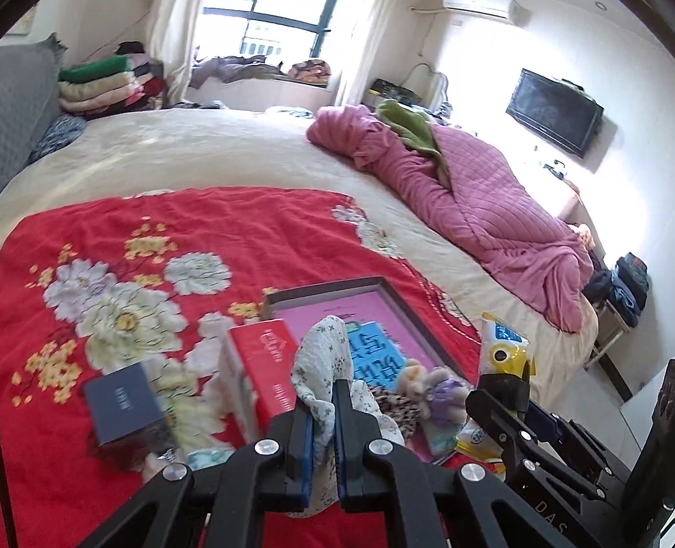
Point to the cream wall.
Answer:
[473,55]

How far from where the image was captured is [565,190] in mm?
1521

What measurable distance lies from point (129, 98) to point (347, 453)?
1991 mm

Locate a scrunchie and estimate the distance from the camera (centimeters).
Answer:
(322,355), 10.9 centimeters

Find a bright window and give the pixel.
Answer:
(275,11)

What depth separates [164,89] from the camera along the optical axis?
1.768m

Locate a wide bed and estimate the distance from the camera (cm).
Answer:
[212, 152], 89.1 cm

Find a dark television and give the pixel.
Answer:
[553, 111]

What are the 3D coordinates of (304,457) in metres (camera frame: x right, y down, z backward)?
(-0.009, 0.049, -0.069)

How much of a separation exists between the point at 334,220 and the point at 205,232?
285 millimetres

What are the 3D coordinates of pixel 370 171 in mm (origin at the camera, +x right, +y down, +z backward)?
(127, -395, -1091)

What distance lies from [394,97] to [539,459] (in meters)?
3.520

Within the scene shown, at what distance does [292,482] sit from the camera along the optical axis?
0.062 m

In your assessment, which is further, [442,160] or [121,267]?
[442,160]

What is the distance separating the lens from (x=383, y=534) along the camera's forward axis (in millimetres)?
222

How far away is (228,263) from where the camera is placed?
48.6cm

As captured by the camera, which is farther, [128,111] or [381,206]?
[128,111]

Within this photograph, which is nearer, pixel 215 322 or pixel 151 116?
pixel 215 322

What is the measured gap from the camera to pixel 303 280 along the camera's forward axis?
50.3 cm

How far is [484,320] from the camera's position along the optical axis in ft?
0.638

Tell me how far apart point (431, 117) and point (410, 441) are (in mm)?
1428

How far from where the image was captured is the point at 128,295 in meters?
0.368
